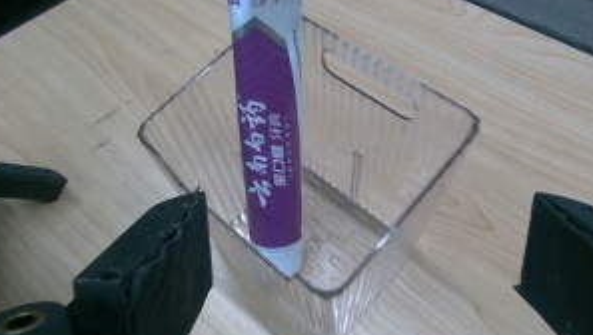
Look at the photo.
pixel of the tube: x=268, y=130
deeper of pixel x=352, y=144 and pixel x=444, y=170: Pixel x=352, y=144.
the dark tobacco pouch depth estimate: Dark tobacco pouch not found.
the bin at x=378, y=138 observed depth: 0.213 metres.
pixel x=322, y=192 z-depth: 0.282 metres.
